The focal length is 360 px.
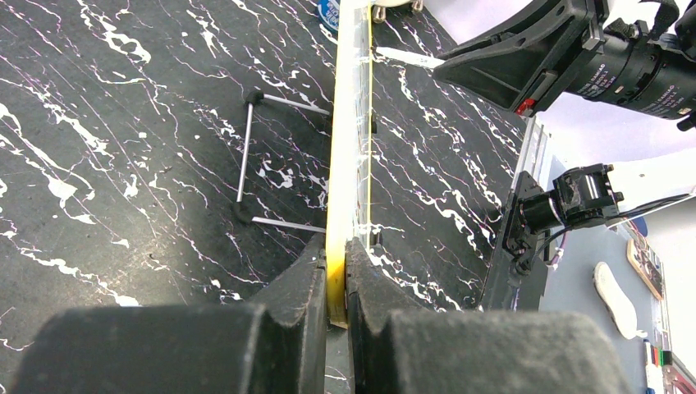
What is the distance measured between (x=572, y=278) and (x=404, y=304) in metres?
0.728

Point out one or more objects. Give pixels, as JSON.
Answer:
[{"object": "thin wire stand", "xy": [244, 152]}]

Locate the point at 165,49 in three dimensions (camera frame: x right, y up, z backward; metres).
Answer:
(-0.183, 0.157, -0.365)

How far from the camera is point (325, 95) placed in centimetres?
46.8

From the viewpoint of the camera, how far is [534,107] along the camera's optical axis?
1.012ft

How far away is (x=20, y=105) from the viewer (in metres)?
0.281

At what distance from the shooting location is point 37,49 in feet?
0.987

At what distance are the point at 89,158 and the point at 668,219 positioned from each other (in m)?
1.358

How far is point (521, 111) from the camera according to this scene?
31.8cm

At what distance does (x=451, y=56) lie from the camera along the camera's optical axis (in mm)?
328

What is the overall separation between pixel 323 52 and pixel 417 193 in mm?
237

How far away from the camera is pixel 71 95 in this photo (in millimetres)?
303

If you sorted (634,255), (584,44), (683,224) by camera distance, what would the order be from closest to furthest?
(584,44), (634,255), (683,224)

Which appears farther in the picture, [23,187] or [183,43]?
[183,43]

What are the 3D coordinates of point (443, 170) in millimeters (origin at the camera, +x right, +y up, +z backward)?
(158, 47, -552)

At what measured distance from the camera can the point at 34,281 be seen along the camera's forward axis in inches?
9.86

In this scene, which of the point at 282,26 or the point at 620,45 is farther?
the point at 282,26

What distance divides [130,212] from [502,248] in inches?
20.40
